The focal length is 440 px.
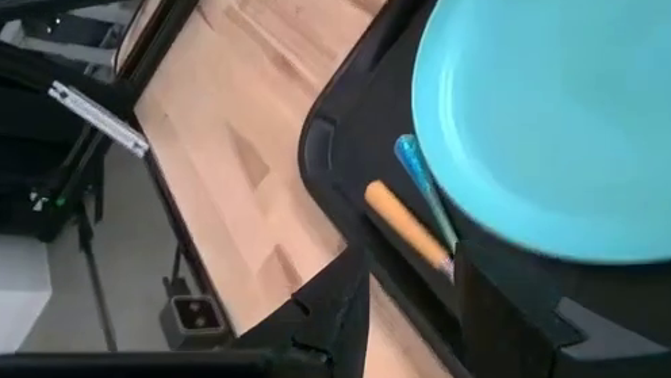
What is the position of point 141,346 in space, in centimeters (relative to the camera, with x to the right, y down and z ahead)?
(-89.9, 73.1, 213.7)

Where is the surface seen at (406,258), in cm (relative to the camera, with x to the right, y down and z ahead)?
(5.5, 5.2, 33.3)

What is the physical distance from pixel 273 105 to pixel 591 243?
352 mm

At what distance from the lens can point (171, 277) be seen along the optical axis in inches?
19.00

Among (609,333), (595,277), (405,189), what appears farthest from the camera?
(405,189)

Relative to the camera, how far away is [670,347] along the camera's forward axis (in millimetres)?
216

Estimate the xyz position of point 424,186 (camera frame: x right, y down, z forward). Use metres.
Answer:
(0.068, -0.002, 0.333)

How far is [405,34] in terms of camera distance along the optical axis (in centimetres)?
39.0

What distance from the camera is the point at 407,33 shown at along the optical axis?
389mm

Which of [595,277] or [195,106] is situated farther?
[195,106]

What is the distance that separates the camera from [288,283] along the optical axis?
16.19 inches

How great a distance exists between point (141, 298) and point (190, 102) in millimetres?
1902

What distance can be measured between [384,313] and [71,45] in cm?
196.4

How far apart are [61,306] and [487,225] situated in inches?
124.05

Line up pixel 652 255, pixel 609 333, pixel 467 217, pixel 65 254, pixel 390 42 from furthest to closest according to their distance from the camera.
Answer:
pixel 65 254 → pixel 390 42 → pixel 467 217 → pixel 652 255 → pixel 609 333

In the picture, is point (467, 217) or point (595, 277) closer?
point (595, 277)

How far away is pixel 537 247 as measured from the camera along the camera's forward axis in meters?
0.253

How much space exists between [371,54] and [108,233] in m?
2.628

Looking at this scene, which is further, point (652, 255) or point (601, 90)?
point (601, 90)

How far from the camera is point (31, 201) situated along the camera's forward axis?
77.7 cm

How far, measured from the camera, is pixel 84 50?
1.870 meters

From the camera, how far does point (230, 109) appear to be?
21.46 inches

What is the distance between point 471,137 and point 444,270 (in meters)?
0.096
